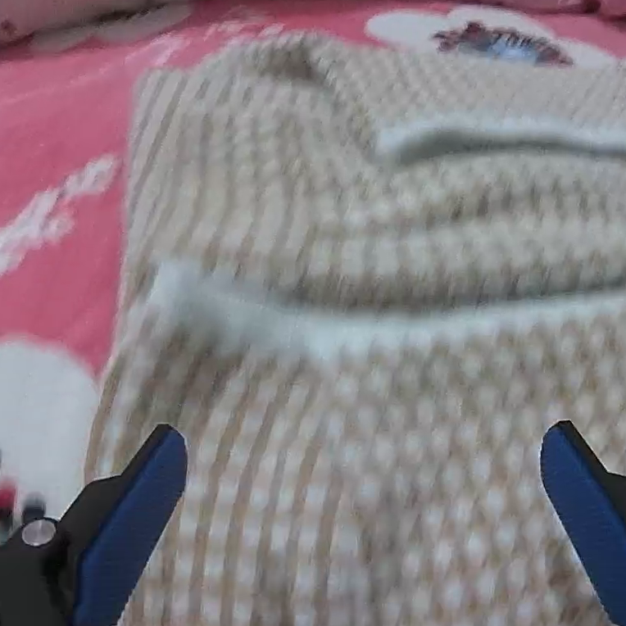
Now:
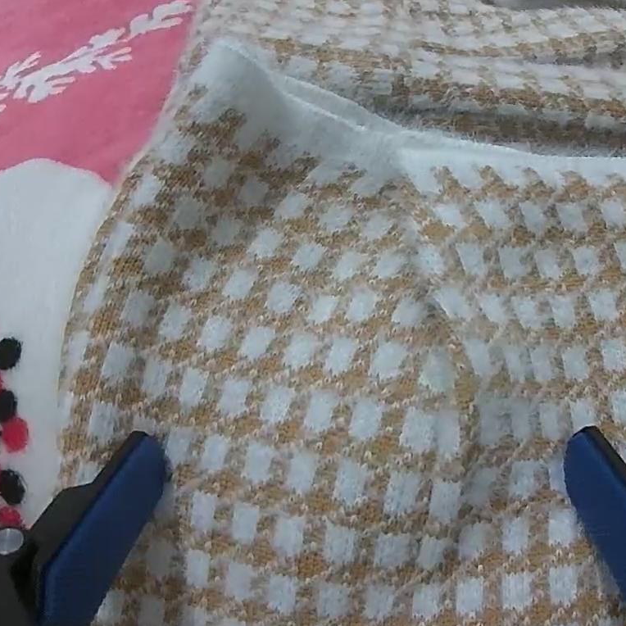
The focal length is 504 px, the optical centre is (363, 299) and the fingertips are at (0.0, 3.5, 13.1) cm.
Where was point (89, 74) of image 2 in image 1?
[41, 244]
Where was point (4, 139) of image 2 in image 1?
out of view
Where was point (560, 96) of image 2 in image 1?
[427, 276]
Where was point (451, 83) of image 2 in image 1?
[341, 275]
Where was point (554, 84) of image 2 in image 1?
[423, 261]
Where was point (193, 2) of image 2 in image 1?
[120, 164]
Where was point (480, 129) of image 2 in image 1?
[367, 307]
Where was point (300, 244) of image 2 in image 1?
[244, 418]
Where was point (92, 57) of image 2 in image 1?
[39, 221]
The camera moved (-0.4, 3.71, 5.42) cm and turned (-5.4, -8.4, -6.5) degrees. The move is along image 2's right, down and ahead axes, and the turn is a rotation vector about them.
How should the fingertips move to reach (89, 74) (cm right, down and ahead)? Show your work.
In image 1: (41, 244)
Lens distortion: too large to triangulate
Estimated depth ~ 20.0 cm
Right of the camera ~ -13.3 cm
Down from the camera ~ -10.9 cm
Offset = (right, down, depth) - fingertips = (-13.3, -10.9, 20.0) - (0.0, 3.5, 13.1) = (-13.3, -14.4, 6.9) cm
Between the fingers? no
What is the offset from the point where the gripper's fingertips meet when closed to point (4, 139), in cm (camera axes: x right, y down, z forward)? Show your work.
In image 1: out of view, so can't triangulate
Estimated depth ~ 17.7 cm
Right of the camera ~ -16.3 cm
Down from the camera ~ -7.2 cm
Offset = (right, down, depth) - fingertips = (-16.3, -7.2, 17.7) - (0.0, 3.5, 13.1) = (-16.3, -10.7, 4.6) cm
Between the fingers? no
